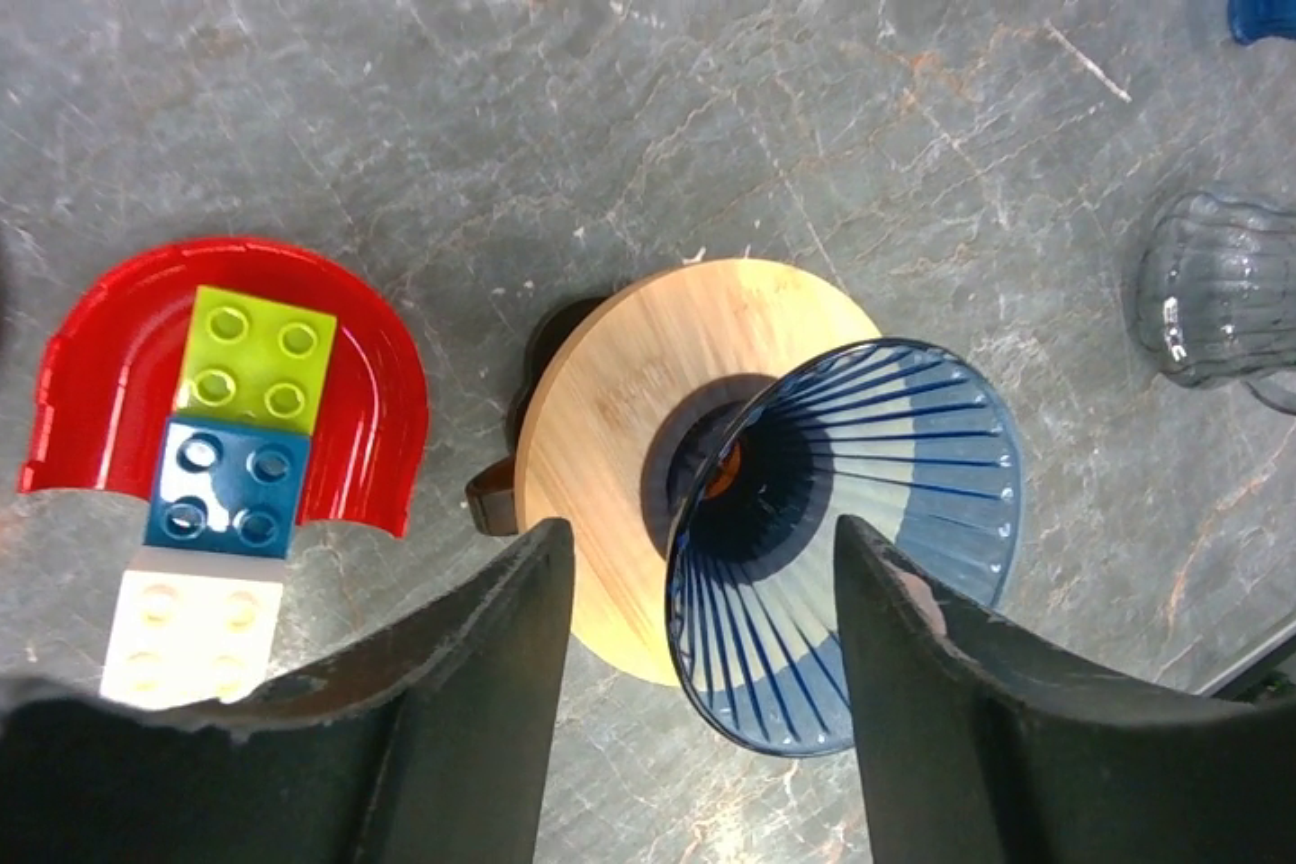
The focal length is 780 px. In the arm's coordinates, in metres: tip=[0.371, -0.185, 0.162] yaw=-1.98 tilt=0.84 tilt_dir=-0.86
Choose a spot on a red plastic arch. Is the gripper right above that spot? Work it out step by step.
Red plastic arch: pixel (112, 359)
Going straight down, the gripper lands at: (611, 480)
Gap right in the image ~ -0.114 m
Gap up in the image ~ 0.031 m
Image right, in the arm's axes = (cos(yaw), sin(yaw)) = (cos(-1.98), sin(-1.98)) = (-0.398, -0.917)
Image up, in the arm's axes = (-sin(yaw), cos(yaw)) = (0.917, -0.398)
Move = gap right * image right + gap up * image up = -0.114 * (-0.398, -0.917) + 0.031 * (0.917, -0.398) = (0.074, 0.092) m
Goal = tip + move = (0.371, -0.185) + (0.074, 0.092) = (0.445, -0.093) m
Length of the move = sqrt(0.074**2 + 0.092**2) = 0.118 m
Lined up (within 0.02 m)? 0.118 >= 0.02, so no
